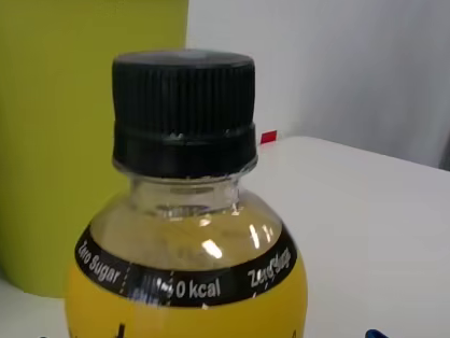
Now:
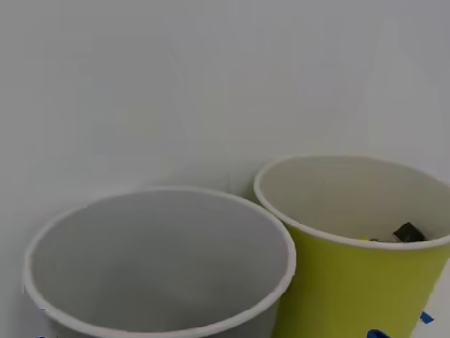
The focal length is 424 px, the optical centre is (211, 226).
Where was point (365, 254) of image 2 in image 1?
out of view
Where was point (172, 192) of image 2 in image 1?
out of view
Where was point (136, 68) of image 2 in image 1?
out of view
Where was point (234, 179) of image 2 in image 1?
out of view
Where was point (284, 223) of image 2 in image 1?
out of view
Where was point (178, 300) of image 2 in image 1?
out of view
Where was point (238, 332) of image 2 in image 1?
out of view
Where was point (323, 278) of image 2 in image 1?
out of view
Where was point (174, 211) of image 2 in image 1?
out of view
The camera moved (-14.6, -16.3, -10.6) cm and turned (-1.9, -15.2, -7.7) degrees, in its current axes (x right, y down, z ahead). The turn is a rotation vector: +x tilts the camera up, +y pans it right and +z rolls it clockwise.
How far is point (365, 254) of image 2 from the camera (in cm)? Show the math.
In image 1: out of view, so can't triangulate
Depth ≈ 34.5 cm
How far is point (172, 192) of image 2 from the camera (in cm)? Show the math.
In image 1: out of view, so can't triangulate
Depth ≈ 40.7 cm
